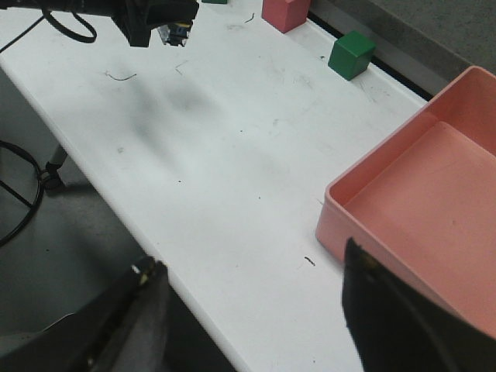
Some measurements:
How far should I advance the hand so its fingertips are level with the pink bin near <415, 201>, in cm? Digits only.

35.8

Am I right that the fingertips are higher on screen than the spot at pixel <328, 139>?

no

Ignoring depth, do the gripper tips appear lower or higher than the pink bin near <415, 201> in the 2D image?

lower

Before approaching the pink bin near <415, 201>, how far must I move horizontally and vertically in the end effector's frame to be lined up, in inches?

right: 8.5, down: 5.3

